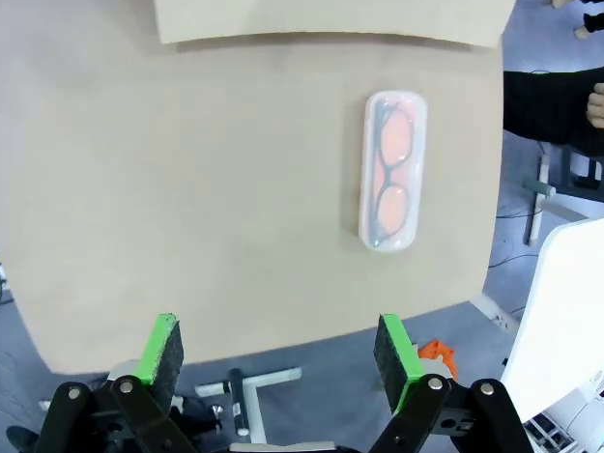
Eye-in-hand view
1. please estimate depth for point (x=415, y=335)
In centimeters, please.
About 164.1 cm.
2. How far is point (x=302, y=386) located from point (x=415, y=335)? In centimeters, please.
About 61.7 cm.
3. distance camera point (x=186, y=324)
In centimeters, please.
About 36.1 cm.
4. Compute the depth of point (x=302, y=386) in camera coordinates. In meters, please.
About 1.567 m.
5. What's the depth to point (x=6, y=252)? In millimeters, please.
About 282 mm.
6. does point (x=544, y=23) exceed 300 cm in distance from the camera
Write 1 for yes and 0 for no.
0
